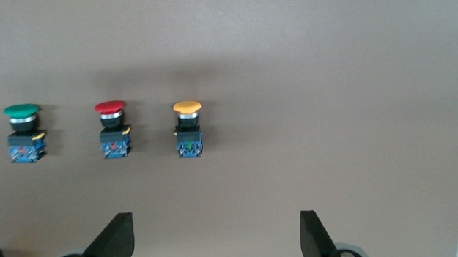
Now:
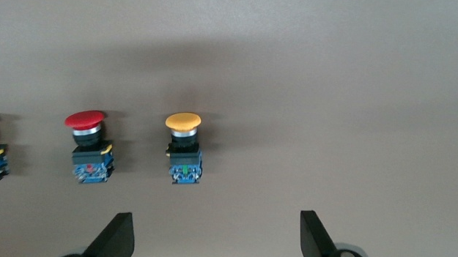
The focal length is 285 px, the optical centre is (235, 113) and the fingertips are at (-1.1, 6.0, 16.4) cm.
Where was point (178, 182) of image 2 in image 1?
[183, 156]
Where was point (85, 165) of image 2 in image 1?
[110, 143]
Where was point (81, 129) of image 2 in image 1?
[107, 114]
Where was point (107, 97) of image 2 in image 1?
[126, 89]
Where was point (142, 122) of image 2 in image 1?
[154, 110]
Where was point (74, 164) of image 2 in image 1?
[101, 142]
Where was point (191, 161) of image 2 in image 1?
[193, 138]
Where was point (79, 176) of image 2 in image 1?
[105, 153]
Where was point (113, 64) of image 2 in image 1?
[131, 64]
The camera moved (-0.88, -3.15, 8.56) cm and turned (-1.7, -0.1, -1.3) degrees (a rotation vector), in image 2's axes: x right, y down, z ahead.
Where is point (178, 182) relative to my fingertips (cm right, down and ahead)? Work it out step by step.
In image 1: (183, 156)
Lens distortion: small
Without the rotation = (183, 156) rotated by (1.7, 0.1, 1.3) degrees = (183, 146)
Shift in y = 146 - 182 = -36 px
Pixels from centre = 146 - 113 = 33 px
Depth = (focal length × move down - pixels from centre × move ahead) / shift = (285 × (-3.15) - 33 × 8.56) / (-36) = (-897.75 - 282.48) / (-36) = -1180.23 / (-36) = 32.8 cm
Right of the camera ≈ -6.6 cm
Down from the camera ≈ 8.1 cm
From the fingertips = (right, down, depth) - fingertips = (-6.6, 8.1, 32.8) - (-1.1, 6.0, 16.4) = (-5.5, 2.1, 16.4) cm
Would closing now pinch that exact spot? no
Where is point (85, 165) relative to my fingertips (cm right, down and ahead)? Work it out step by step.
In image 1: (110, 143)
Lens distortion: small
Without the rotation = (110, 143) rotated by (1.7, 0.1, 1.3) degrees = (110, 132)
Shift in y = 132 - 165 = -33 px
Pixels from centre = 132 - 113 = 19 px
Depth = (focal length × move down - pixels from centre × move ahead) / shift = (285 × (-3.15) - 19 × 8.56) / (-33) = (-897.75 - 162.64) / (-33) = -1060.39 / (-33) = 32.1 cm
Right of the camera ≈ -17.1 cm
Down from the camera ≈ 6.0 cm
From the fingertips = (right, down, depth) - fingertips = (-17.1, 6.0, 32.1) - (-1.1, 6.0, 16.4) = (-16.0, 0.0, 15.7) cm
Would closing now pinch that exact spot? no
